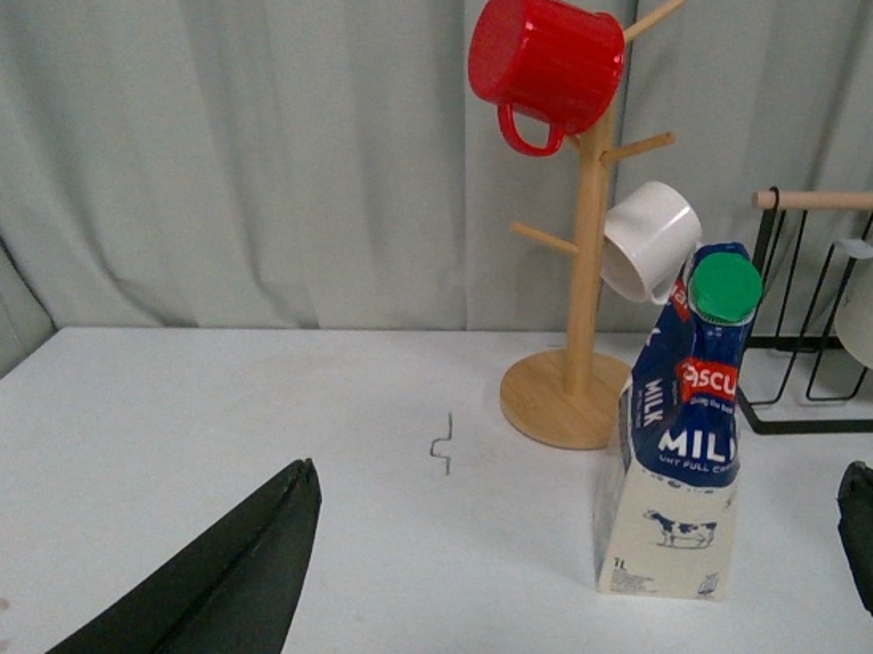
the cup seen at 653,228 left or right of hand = Right.
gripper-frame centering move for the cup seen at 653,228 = 9.5 centimetres to the right, then 9.3 centimetres down.
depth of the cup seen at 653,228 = 45.4 centimetres.
